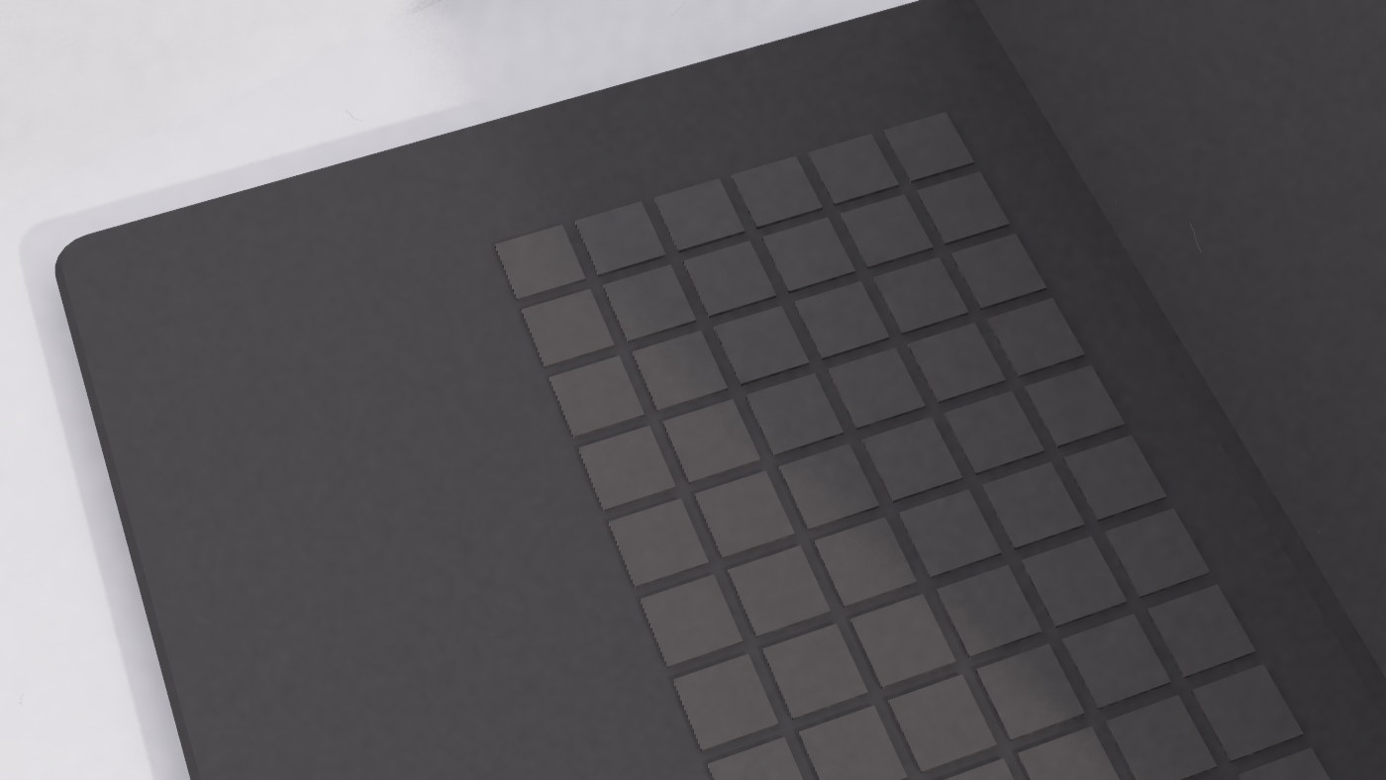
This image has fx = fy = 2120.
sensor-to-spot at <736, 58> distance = 0.508 meters
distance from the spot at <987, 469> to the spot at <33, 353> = 0.213 meters
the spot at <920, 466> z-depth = 0.446 meters
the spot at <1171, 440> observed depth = 0.451 meters
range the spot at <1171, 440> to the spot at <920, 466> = 0.054 meters
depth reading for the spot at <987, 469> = 0.446 meters
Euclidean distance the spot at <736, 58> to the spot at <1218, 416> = 0.144 meters
